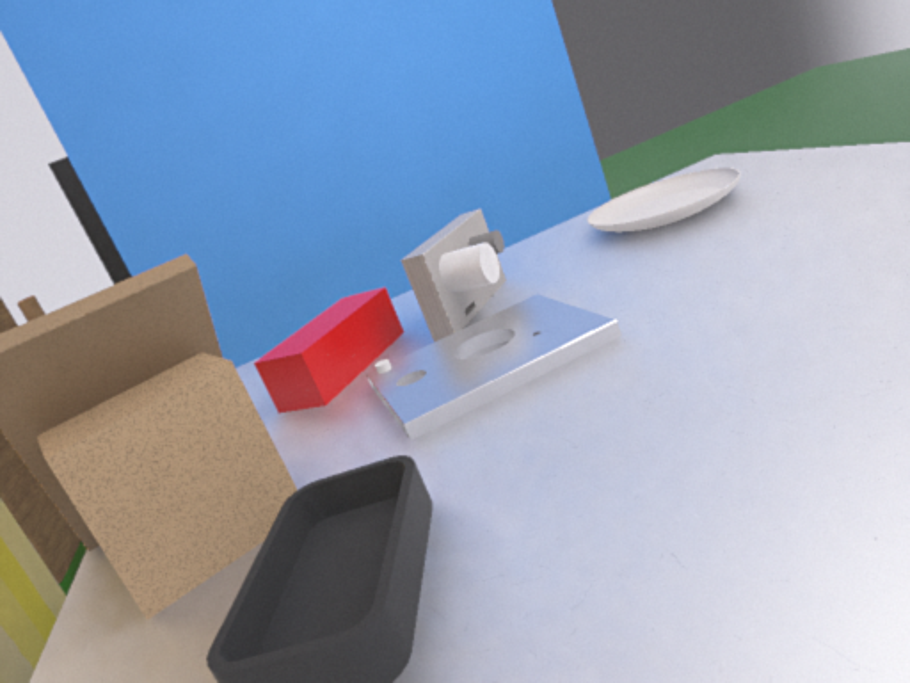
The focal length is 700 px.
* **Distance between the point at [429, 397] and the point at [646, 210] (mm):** 379 mm
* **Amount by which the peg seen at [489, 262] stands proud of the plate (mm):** 37 mm
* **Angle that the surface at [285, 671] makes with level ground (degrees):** 90 degrees
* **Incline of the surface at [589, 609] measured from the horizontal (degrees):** 0 degrees
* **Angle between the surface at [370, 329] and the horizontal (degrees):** 90 degrees
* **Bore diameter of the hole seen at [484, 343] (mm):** 46 mm
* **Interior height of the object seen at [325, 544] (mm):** 19 mm
